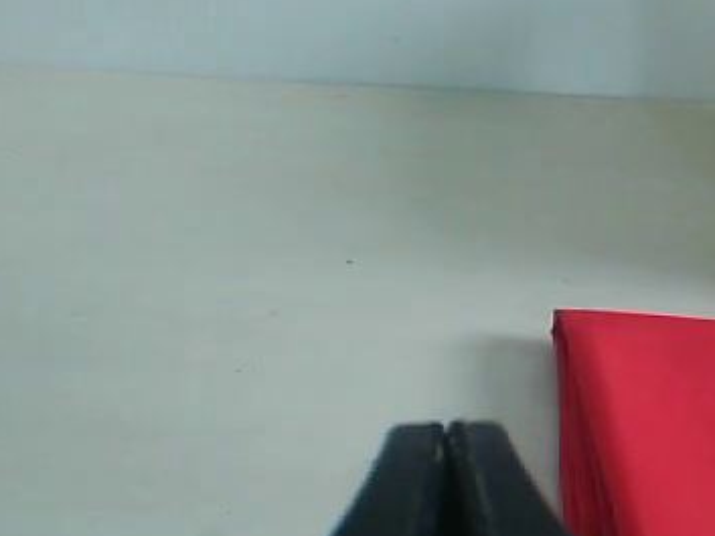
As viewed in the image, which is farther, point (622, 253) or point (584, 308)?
point (622, 253)

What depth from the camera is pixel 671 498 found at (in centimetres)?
33.1

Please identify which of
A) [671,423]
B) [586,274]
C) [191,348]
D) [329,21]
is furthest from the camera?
[329,21]

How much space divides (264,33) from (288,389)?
1.069 feet

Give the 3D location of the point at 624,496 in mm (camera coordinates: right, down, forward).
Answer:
(89, 76, 330)

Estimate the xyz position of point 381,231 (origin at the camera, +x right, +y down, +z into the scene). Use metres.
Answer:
(0.013, -0.019, 0.519)

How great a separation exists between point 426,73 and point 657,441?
0.379m

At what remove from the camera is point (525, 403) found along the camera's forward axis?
407 millimetres

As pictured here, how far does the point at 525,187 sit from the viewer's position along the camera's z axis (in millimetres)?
560

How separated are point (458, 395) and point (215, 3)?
359 mm

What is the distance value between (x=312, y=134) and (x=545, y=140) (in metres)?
0.145

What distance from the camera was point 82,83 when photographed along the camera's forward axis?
0.669 m

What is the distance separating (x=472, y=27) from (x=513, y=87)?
5.2cm

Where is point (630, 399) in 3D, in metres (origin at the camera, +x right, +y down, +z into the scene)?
(0.104, 0.050, 0.374)

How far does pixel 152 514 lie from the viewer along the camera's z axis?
0.360 m

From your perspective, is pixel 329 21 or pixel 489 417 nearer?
pixel 489 417

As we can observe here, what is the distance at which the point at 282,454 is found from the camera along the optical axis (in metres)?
0.384

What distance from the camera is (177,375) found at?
1.390 ft

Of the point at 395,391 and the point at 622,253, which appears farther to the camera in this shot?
the point at 622,253

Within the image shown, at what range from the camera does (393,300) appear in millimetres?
467

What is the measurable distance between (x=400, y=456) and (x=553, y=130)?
54.2cm

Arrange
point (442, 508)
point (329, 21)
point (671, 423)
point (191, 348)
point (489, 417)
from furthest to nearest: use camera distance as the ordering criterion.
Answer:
point (329, 21), point (191, 348), point (489, 417), point (671, 423), point (442, 508)

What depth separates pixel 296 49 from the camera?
0.670 m
